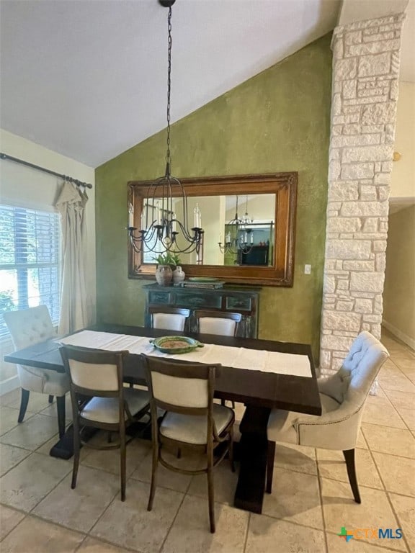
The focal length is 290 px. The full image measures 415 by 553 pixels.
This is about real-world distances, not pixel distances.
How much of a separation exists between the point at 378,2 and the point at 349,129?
103 cm

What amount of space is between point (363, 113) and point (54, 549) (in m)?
4.09

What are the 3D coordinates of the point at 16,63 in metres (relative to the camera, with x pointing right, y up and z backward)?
(-1.51, 1.69, -2.29)

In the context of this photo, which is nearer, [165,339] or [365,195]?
[165,339]

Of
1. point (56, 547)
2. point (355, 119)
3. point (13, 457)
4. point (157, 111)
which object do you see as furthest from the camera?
point (157, 111)

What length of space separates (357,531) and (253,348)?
3.76 feet

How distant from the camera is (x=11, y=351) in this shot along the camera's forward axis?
9.87 feet

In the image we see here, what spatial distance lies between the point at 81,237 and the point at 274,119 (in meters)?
2.84

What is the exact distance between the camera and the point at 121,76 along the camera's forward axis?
282 centimetres

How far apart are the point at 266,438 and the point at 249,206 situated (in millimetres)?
2630

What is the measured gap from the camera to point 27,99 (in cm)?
262

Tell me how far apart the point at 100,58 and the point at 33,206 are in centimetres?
162

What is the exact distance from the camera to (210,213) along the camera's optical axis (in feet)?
12.7

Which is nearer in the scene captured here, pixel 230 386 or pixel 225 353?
pixel 230 386

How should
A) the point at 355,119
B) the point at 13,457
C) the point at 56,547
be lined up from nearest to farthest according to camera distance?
the point at 56,547 → the point at 13,457 → the point at 355,119

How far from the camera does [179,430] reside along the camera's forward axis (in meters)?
1.61

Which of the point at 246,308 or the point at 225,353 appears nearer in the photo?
the point at 225,353

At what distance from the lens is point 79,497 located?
1.72 meters

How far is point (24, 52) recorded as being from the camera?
2236mm

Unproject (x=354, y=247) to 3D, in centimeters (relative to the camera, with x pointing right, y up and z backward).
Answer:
(155, 31, -304)

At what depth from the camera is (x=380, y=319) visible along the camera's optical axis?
119 inches

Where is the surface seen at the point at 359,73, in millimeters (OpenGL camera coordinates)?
(1523, 2044, -2902)

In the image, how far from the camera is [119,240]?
165 inches
